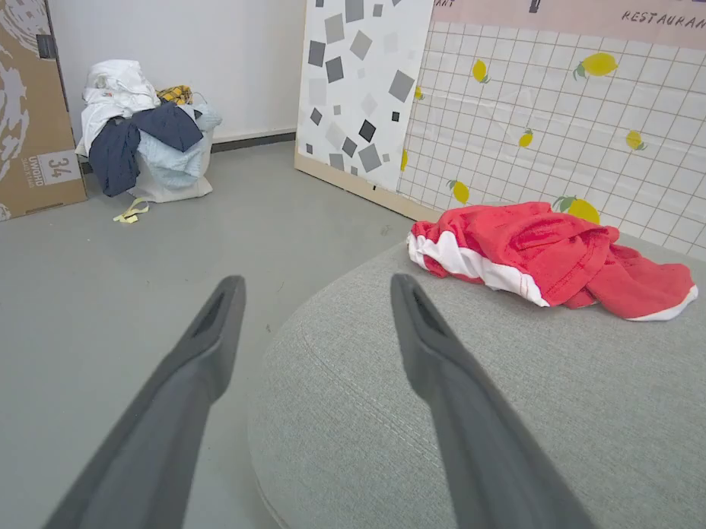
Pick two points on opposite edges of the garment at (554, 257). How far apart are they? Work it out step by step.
True size: about 25.5 cm
Edges: (433, 222), (694, 298)
Apparent size = sqrt((694 - 433)^2 + (298 - 222)^2) = 272 px
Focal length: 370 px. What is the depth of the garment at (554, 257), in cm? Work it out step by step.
Distance = focal length * true size / apparent size = 370 * 25.5 / 272 = 34.7 cm
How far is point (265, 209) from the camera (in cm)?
136.8
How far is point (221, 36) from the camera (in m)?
1.64
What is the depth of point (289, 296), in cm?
93.7
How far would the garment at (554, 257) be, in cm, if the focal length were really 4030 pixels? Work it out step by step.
Distance = focal length * true size / apparent size = 4030 * 25.5 / 272 = 377.8 cm
